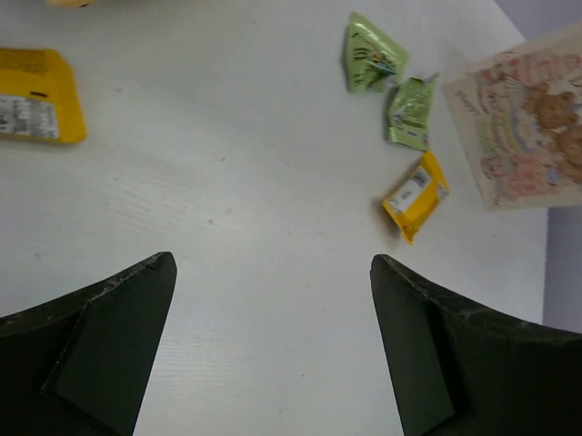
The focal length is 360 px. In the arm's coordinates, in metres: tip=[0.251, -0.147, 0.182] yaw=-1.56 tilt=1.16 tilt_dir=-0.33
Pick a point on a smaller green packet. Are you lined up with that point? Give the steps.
Smaller green packet: at (409, 111)
Where the gripper would land if lowered vertically: (153, 268)
Offset right in the image ≈ 0.290 m
Offset up in the image ≈ 0.200 m
Image right, in the arm's axes = (cos(yaw), sin(yaw)) = (cos(-1.56), sin(-1.56)) = (0.011, -1.000)
Image up, in the arm's axes = (-sin(yaw), cos(yaw)) = (1.000, 0.011)
Move = offset right * image right + offset up * image up = 0.290 * (0.011, -1.000) + 0.200 * (1.000, 0.011) = (0.203, -0.288) m
New position = tip + move = (0.251, -0.147) + (0.203, -0.288) = (0.454, -0.435) m
Distance to move = sqrt(0.203^2 + (-0.288)^2) = 0.352 m
Lined up (within 0.02 m)? 0.352 >= 0.02, so no
